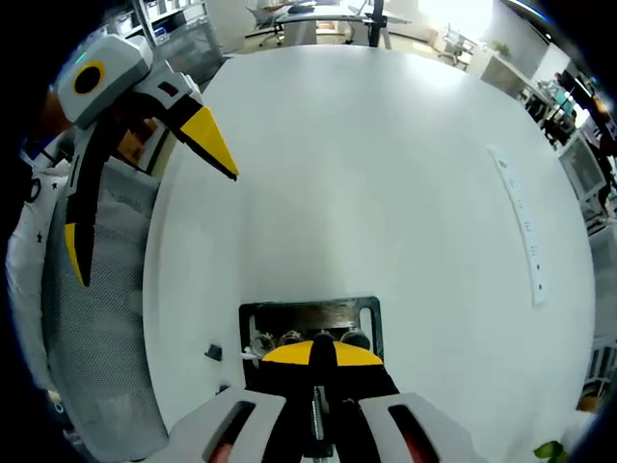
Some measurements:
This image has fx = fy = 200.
Give me the depth of the point at <419, 293>. Answer: about 195 millimetres
Estimate depth: the point at <418, 206>. Answer: about 224 millimetres
Is the point at <276, 252> nearer than 100 millimetres to the camera or not? (yes/no) Answer: no
distance camera the point at <182, 364> Answer: about 172 millimetres
